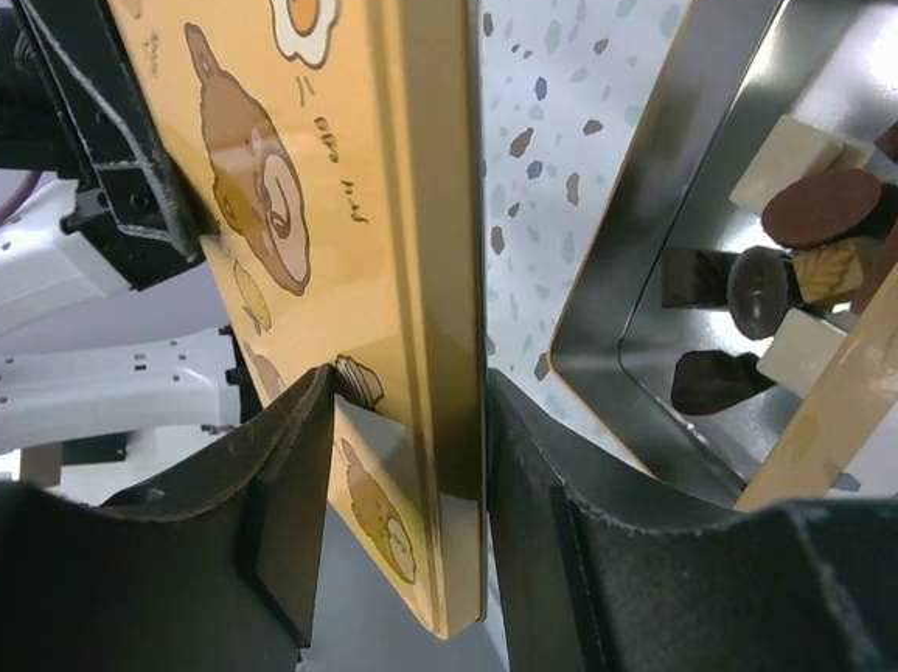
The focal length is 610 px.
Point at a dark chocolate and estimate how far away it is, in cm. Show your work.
Pixel: (713, 381)
Opposite edges: (722, 351), (722, 410)
Apparent span = 410 - 351 = 59 px
Actual span ≈ 2.5 cm
Distance = focal length × actual span / apparent span = 610 × 2.5 / 59 = 25.8 cm
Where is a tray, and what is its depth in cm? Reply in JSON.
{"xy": [790, 28], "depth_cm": 24.4}
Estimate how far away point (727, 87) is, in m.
0.264
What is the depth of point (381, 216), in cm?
9.5
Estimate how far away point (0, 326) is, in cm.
35.1
